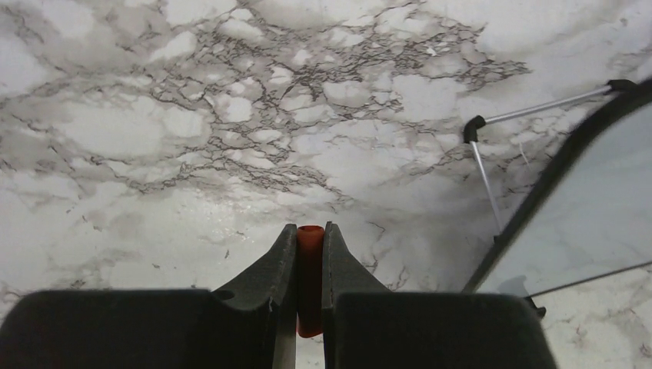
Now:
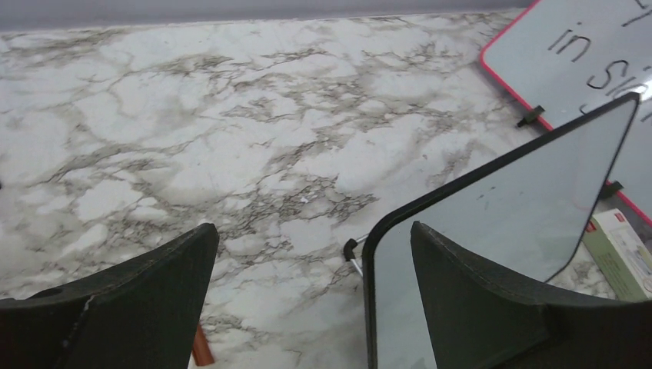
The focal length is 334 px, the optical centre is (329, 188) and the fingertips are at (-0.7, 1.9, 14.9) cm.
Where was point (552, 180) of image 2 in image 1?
out of view
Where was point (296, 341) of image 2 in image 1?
[382, 216]
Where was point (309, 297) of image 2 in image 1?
[408, 172]
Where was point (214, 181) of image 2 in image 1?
[323, 2]
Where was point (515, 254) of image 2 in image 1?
out of view
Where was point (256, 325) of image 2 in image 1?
[342, 187]
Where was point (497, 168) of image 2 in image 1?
out of view
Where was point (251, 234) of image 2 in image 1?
[356, 82]
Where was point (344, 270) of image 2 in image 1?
[458, 152]
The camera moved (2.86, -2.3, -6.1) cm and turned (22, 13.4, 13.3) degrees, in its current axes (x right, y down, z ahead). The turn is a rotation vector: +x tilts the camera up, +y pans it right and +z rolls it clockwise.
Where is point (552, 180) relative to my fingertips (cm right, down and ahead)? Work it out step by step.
In image 1: out of view, so can't triangulate
Depth by eye ≈ 25.9 cm
Right of the camera ≈ 17.5 cm
Down from the camera ≈ -0.6 cm
Offset = (right, down, depth) − fingertips = (17.5, -0.6, 25.9) − (-0.7, 1.9, 14.9) = (18.2, -2.5, 11.0) cm
Between the fingers? no
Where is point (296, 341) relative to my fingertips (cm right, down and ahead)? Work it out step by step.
In image 1: (382, 216)
Lens distortion: small
With the camera's turn undone = (382, 216) rotated by (-22, -13.4, -13.3) degrees = (326, 349)
Disparity in x = 326 − 296 = 30 px
Pixels from centre = 326 − 329 = -3 px
Depth = (focal length × move right − pixels from centre × move ahead) / disparity = (334 × 2.86 − (-3) × (-6.1)) / 30 = (955.24 − 18.3) / 30 = 936.94 / 30 = 31.2 cm
Right of the camera = (x − centre x) × depth / focal length = (296 − 329) × 31.2 / 334 = -3.1 cm
Down from the camera = (y − centre y) × depth / focal length = (341 − 188) × 31.2 / 334 = 14.3 cm
Offset = (right, down, depth) − fingertips = (-3.1, 14.3, 31.2) − (-0.7, 1.9, 14.9) = (-2.4, 12.4, 16.3) cm
Between the fingers? no
